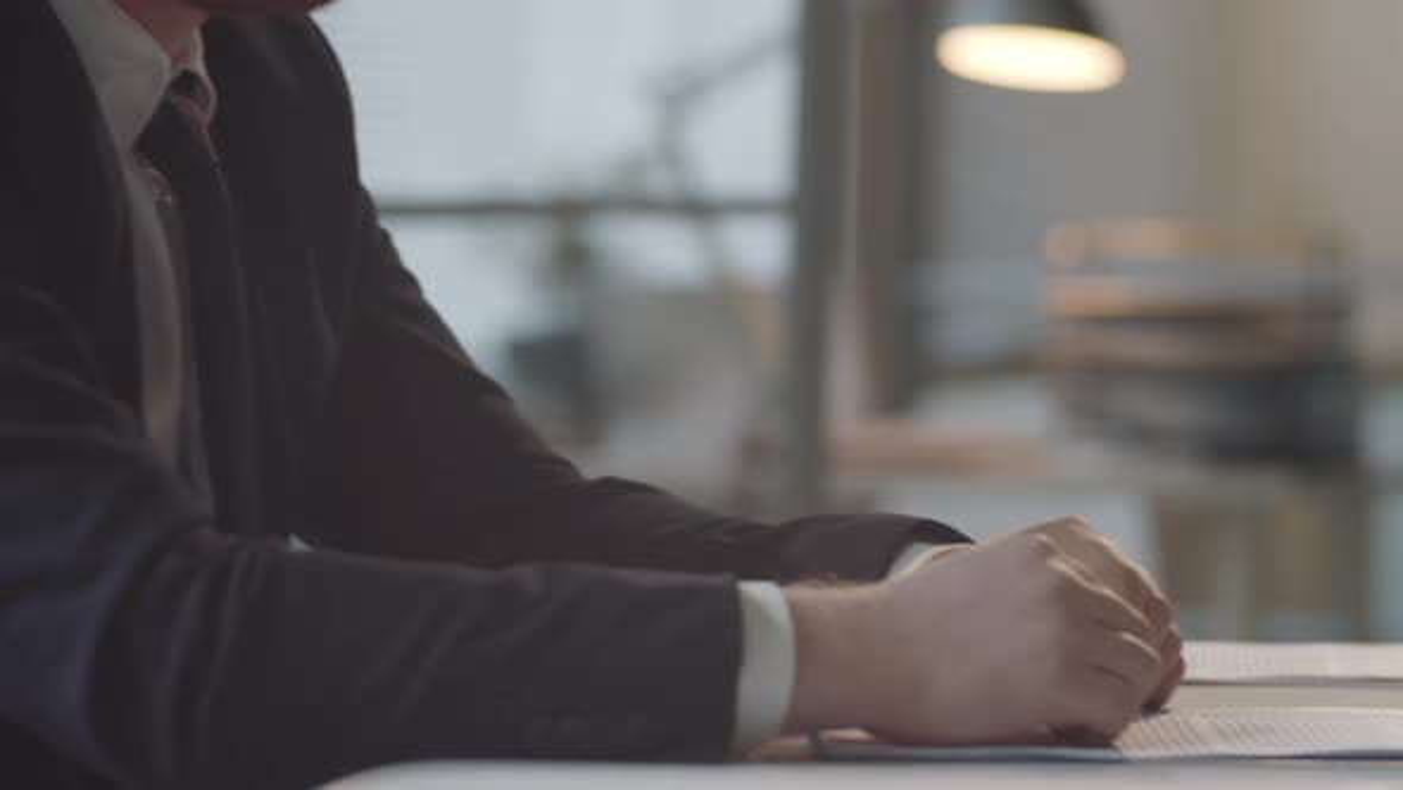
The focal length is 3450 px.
Operator: Need the farther of pixel <158, 515> and the dark necktie from the camera.
(a) the dark necktie (b) pixel <158, 515>
Robot: a
Operator: Depth-wise, how much farther is pixel <298, 310> than pixel <153, 638>?
(a) 0.52 m (b) 0.35 m
Robot: a
Operator: How far off is pixel <307, 201> from whoever took this picture?
(a) 4.24 m (b) 1.16 m (c) 2.22 m (d) 8.11 m
Robot: c
